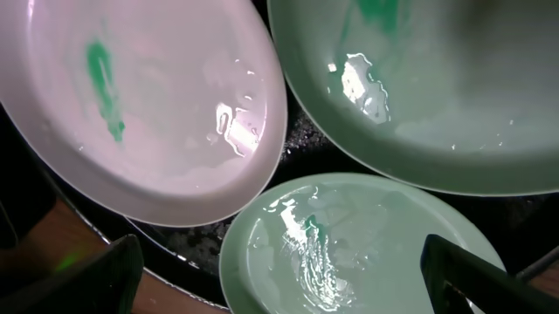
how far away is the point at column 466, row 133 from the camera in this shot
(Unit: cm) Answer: 14.6cm.
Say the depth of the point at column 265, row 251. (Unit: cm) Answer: 21.4cm.
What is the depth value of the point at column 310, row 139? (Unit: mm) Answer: 175mm.
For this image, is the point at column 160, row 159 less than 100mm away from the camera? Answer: No.
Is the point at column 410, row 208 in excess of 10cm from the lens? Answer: Yes.
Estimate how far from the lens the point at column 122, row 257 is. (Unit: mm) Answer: 85mm.
